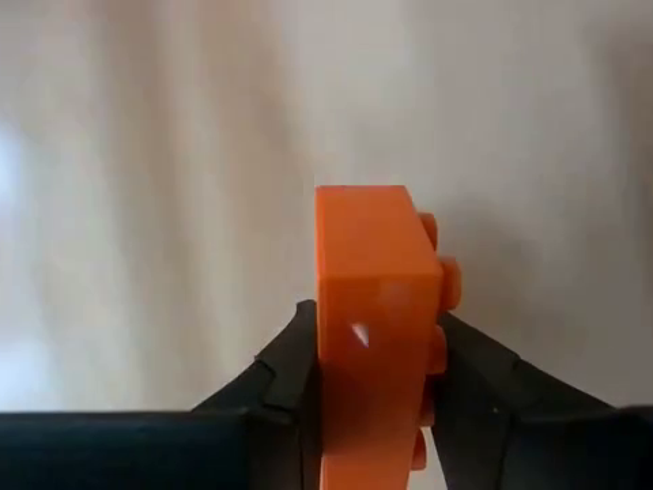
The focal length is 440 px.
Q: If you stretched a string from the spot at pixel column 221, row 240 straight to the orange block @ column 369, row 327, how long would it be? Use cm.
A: 8.8 centimeters.
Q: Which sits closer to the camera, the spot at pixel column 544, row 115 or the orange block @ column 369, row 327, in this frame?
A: The orange block @ column 369, row 327.
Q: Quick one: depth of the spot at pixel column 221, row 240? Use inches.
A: 5.8 inches.
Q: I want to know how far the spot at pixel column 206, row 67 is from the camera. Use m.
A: 0.153 meters.
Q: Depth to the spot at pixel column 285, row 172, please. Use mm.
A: 142 millimeters.
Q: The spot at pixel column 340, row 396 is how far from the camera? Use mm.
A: 80 millimeters.
